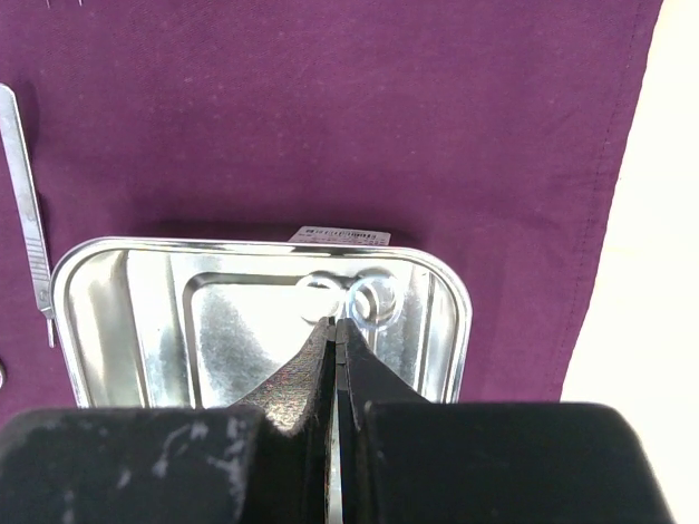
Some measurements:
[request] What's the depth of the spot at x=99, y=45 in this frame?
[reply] 17.0 cm
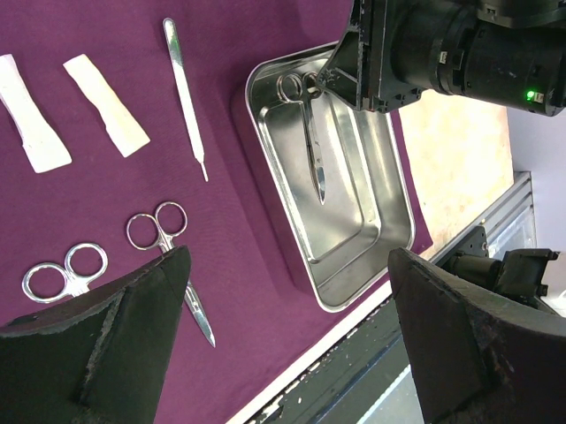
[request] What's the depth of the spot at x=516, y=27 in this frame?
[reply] 16.6 cm
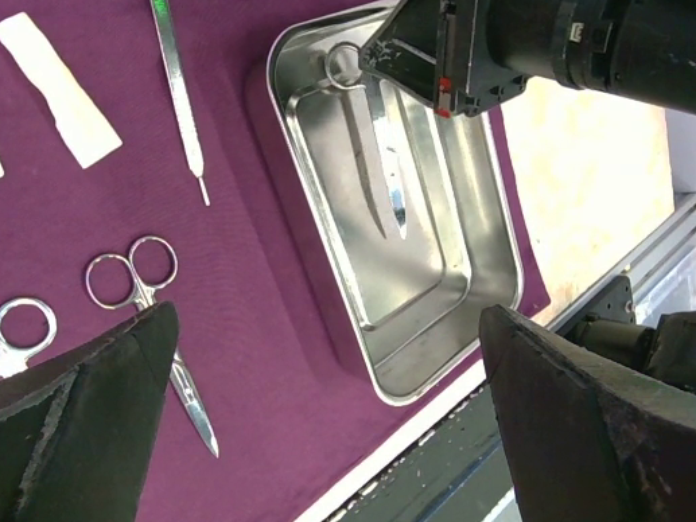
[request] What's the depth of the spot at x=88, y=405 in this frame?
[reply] 9.5 cm
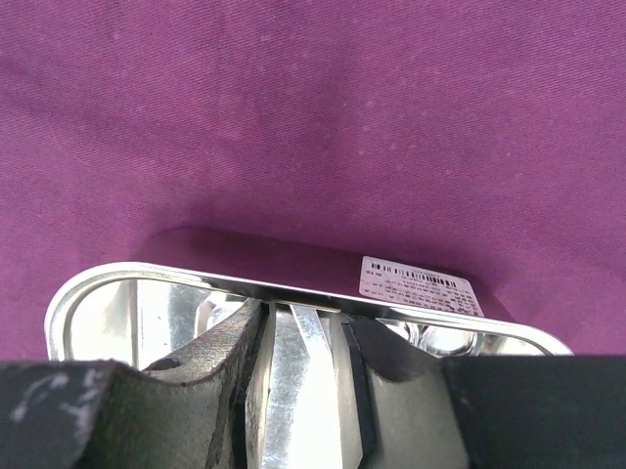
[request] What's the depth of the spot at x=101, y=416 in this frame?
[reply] 3.1 cm
